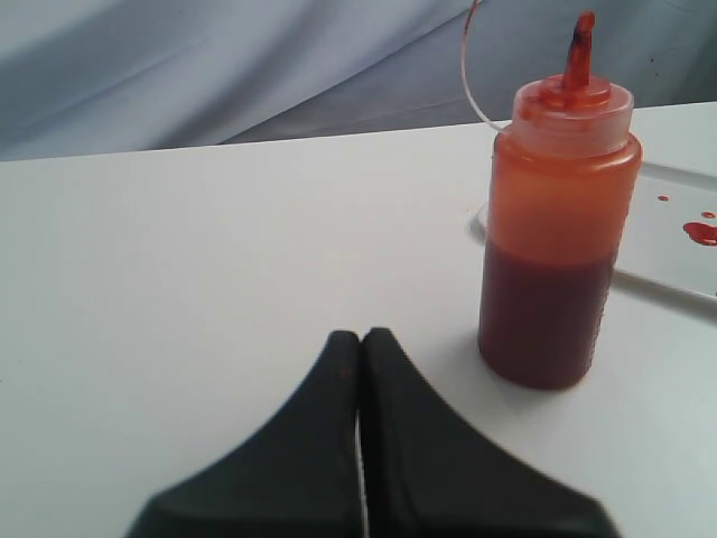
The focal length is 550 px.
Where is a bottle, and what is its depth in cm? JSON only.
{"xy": [566, 156], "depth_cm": 26.7}
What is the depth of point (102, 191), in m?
0.620
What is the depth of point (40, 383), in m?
0.380
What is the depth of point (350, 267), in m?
0.464
